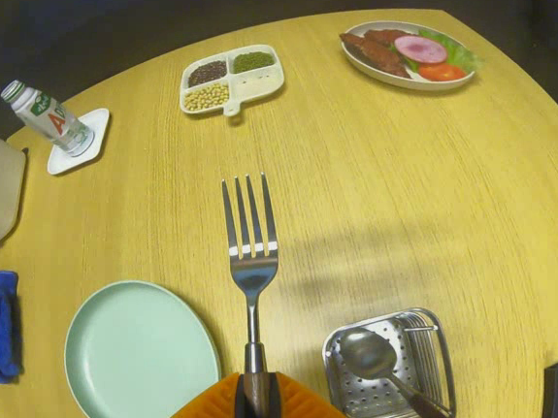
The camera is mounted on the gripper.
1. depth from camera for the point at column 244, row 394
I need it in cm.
10.6
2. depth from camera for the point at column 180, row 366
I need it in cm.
26.5
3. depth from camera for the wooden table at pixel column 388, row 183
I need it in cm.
32.9
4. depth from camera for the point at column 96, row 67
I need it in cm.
55.7
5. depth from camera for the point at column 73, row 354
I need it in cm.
26.5
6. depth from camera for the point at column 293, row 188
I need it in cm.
34.9
